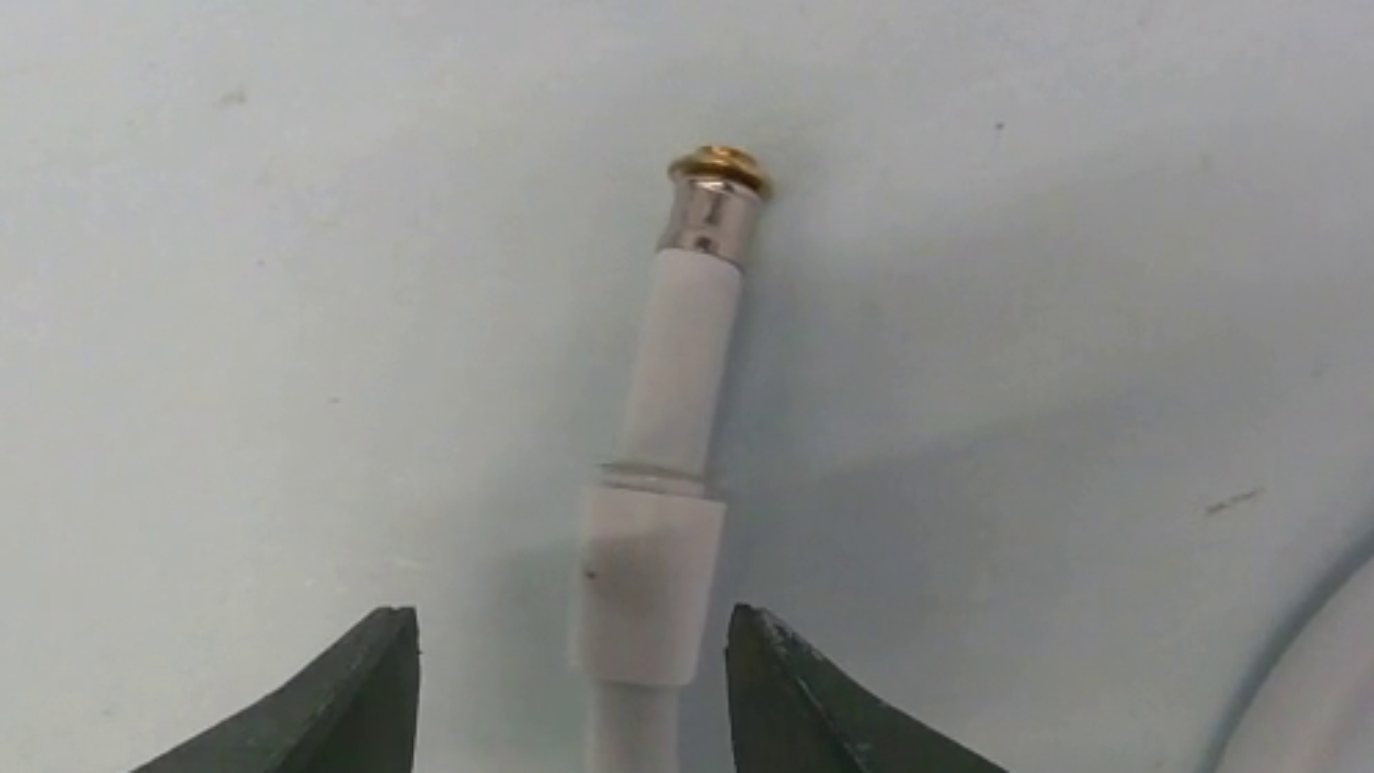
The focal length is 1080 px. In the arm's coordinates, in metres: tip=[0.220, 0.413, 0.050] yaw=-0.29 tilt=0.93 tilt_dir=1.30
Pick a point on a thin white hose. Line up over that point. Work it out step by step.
Thin white hose: pixel (633, 749)
Spot straight below the gripper: (578, 619)
Error right in the image ≈ 0.008 m
Error up in the image ≈ -0.021 m
Image right, in the arm's axes = (cos(yaw), sin(yaw)) = (cos(-0.29), sin(-0.29)) = (0.958, -0.286)
Image up, in the arm's axes = (-sin(yaw), cos(yaw)) = (0.286, 0.958)
Move = error right · image right + error up · image up = 0.008 · (0.958, -0.286) + (-0.021) · (0.286, 0.958) = (0.002, -0.022) m
Goal = tip + move = (0.220, 0.413) + (0.002, -0.022) = (0.222, 0.391) m
Distance to move = √(0.002² + (-0.022)²) = 0.022 m
Lined up before the move (within 0.02 m)? 0.022 ≥ 0.02, so no
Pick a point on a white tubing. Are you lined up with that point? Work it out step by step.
White tubing: pixel (1331, 680)
Spot straight below the gripper: (578, 619)
Error right in the image ≈ 0.122 m
Error up in the image ≈ -0.011 m
Image right, in the arm's axes = (cos(yaw), sin(yaw)) = (cos(-0.29), sin(-0.29)) = (0.958, -0.286)
Image up, in the arm's axes = (-sin(yaw), cos(yaw)) = (0.286, 0.958)
Move = error right · image right + error up · image up = 0.122 · (0.958, -0.286) + (-0.011) · (0.286, 0.958) = (0.114, -0.045) m
Goal = tip + move = (0.220, 0.413) + (0.114, -0.045) = (0.334, 0.368) m
Distance to move = √(0.114² + (-0.045)²) = 0.123 m
Lined up (within 0.02 m)? 0.123 ≥ 0.02, so no
